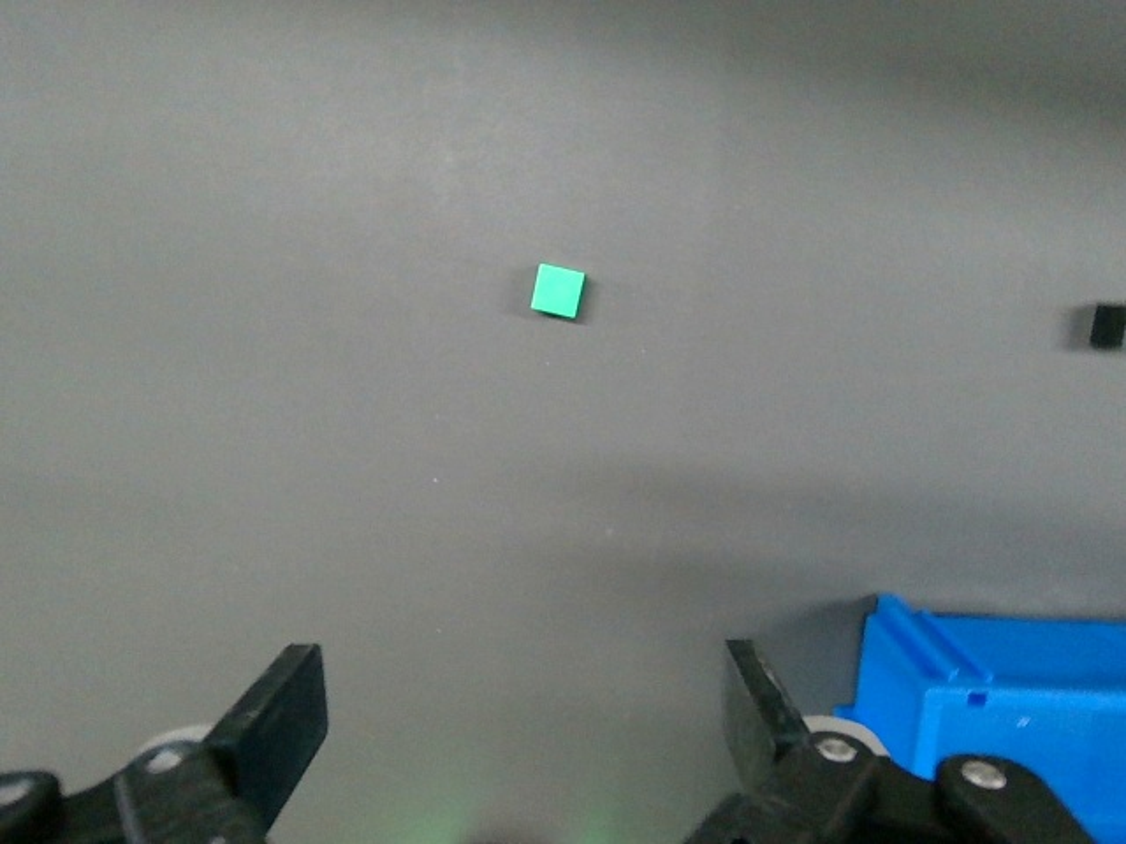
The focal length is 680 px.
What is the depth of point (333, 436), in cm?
59.5
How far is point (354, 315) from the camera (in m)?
0.572
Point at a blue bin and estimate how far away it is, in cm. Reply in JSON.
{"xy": [986, 677], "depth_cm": 47.3}
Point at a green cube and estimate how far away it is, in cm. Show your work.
Position in the image: (558, 291)
Opposite edges: (533, 286), (581, 297)
Apparent size = √((581 − 533)² + (297 − 286)²) = 49 px
Real size ≈ 3.8 cm
Depth = focal length × real size ÷ apparent size = 680 × 3.8 ÷ 49 = 52.7 cm
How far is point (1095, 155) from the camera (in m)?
0.525
